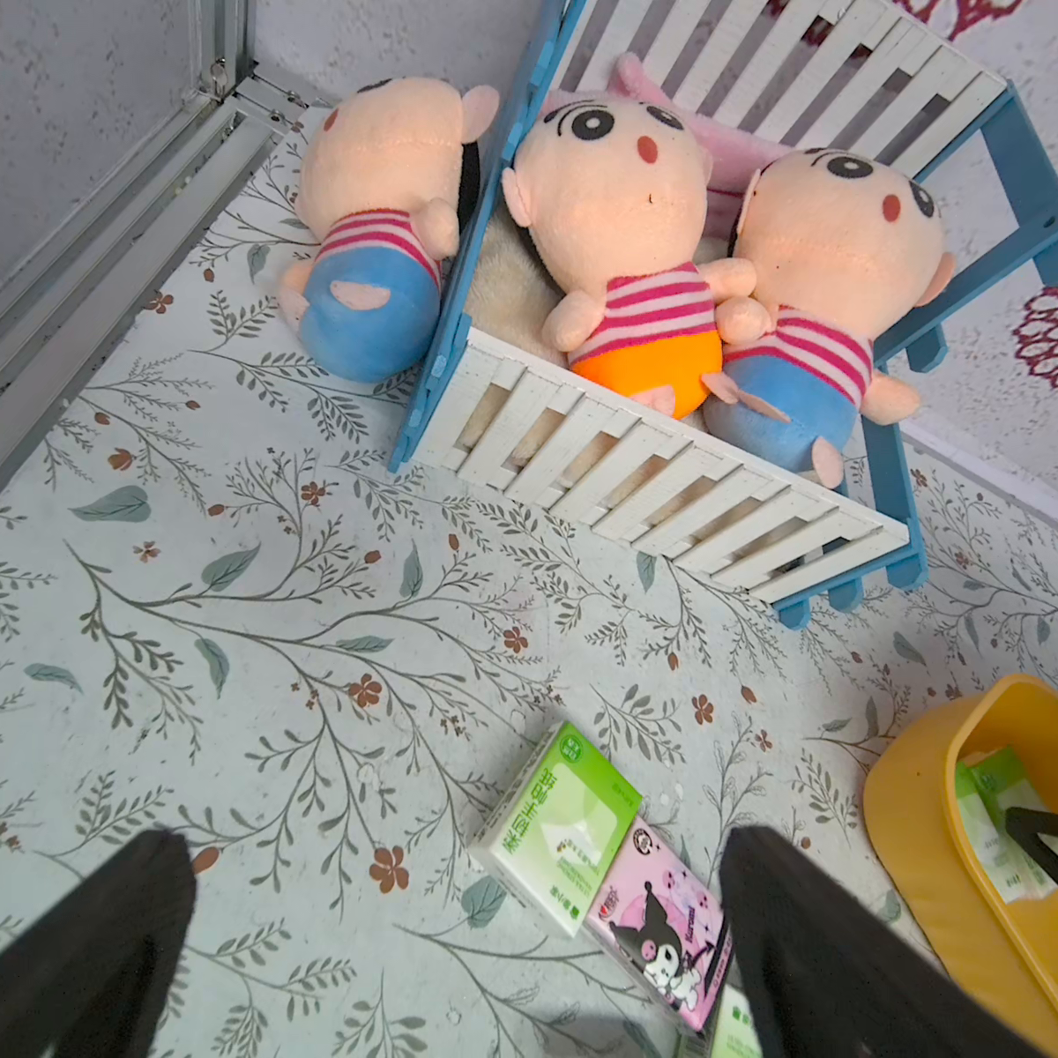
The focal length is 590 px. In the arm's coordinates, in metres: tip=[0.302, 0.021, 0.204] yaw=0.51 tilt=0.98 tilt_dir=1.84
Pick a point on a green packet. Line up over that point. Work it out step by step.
Green packet: pixel (551, 839)
Where the gripper would land: (321, 849)
Error right in the image ≈ 0.100 m
Error up in the image ≈ 0.003 m
Image right, in the arm's axes = (cos(yaw), sin(yaw)) = (cos(0.51), sin(0.51)) = (0.873, 0.488)
Image up, in the arm's axes = (-sin(yaw), cos(yaw)) = (-0.488, 0.873)
Move = error right * image right + error up * image up = 0.100 * (0.873, 0.488) + 0.003 * (-0.488, 0.873) = (0.086, 0.051) m
Target = tip + move = (0.302, 0.021) + (0.086, 0.051) = (0.388, 0.072) m
Length of the move = sqrt(0.086^2 + 0.051^2) = 0.100 m
Lined up to begin with (within 0.02 m)? 0.100 >= 0.02, so no
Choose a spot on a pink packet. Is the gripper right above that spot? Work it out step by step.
Pink packet: pixel (657, 916)
Where the gripper would land: (321, 849)
Error right in the image ≈ 0.155 m
Error up in the image ≈ -0.027 m
Image right, in the arm's axes = (cos(yaw), sin(yaw)) = (cos(0.51), sin(0.51)) = (0.873, 0.488)
Image up, in the arm's axes = (-sin(yaw), cos(yaw)) = (-0.488, 0.873)
Move = error right * image right + error up * image up = 0.155 * (0.873, 0.488) + (-0.027) * (-0.488, 0.873) = (0.148, 0.052) m
Target = tip + move = (0.302, 0.021) + (0.148, 0.052) = (0.450, 0.073) m
Length of the move = sqrt(0.148^2 + 0.052^2) = 0.157 m
Lined up (within 0.02 m)? 0.157 >= 0.02, so no
